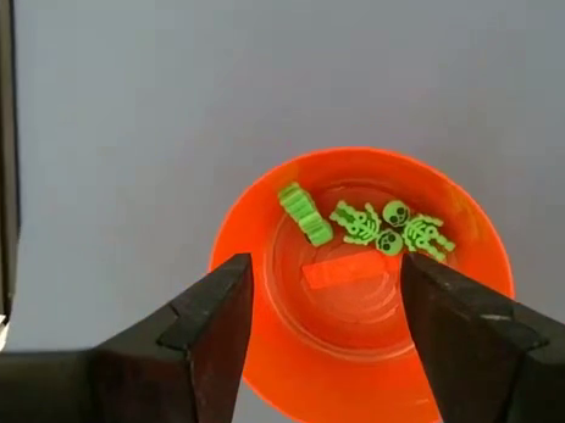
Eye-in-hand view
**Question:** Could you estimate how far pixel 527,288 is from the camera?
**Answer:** 7.0 inches

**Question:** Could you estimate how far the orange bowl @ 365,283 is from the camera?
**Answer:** 7.7 inches

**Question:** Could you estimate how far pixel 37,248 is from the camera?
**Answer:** 9.5 inches

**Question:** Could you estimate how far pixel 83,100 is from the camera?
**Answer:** 8.7 inches

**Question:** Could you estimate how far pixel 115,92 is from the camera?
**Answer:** 8.5 inches

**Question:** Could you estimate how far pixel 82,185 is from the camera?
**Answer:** 9.0 inches

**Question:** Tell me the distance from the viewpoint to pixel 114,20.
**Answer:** 8.3 inches

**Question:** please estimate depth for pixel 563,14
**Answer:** 6.3 inches

